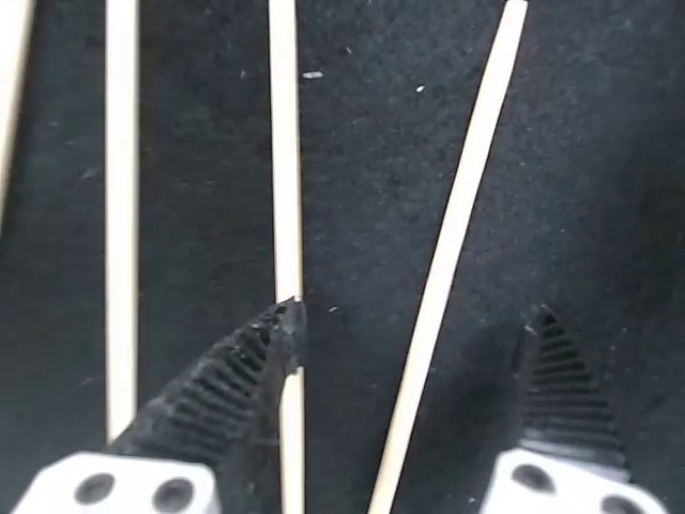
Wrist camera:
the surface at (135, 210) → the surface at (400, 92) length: 0.075 m.
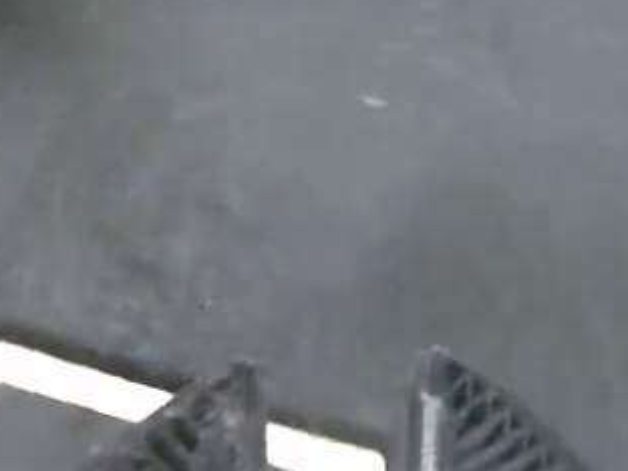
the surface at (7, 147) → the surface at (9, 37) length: 0.017 m.
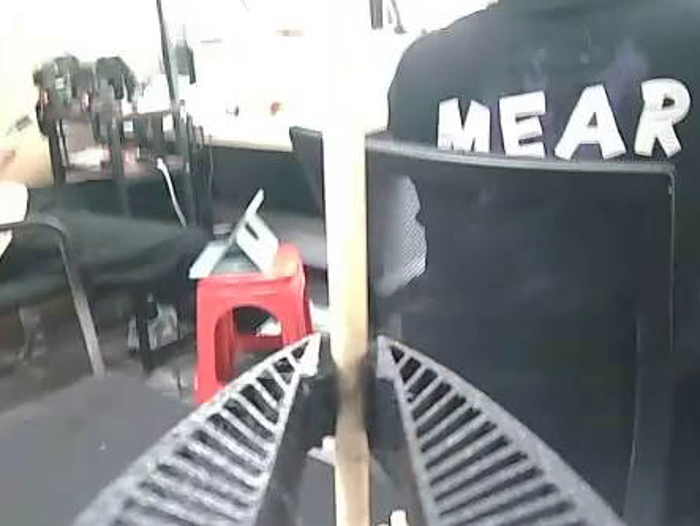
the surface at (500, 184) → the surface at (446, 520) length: 0.607 m.
